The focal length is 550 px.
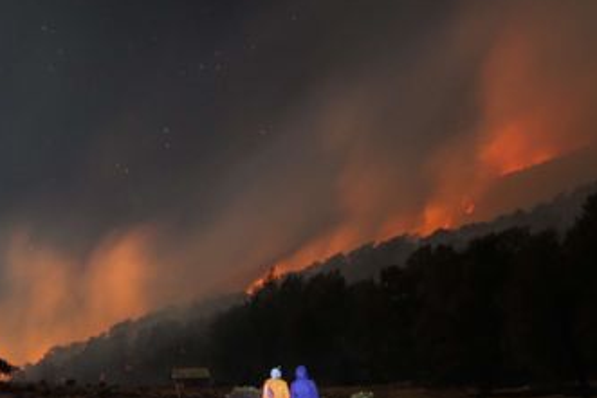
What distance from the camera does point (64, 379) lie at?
43680mm

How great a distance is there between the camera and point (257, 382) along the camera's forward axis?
6918cm

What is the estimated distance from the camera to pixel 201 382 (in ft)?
213

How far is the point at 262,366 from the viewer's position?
236 feet

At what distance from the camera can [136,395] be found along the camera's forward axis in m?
30.4

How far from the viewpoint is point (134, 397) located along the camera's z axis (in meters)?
28.7
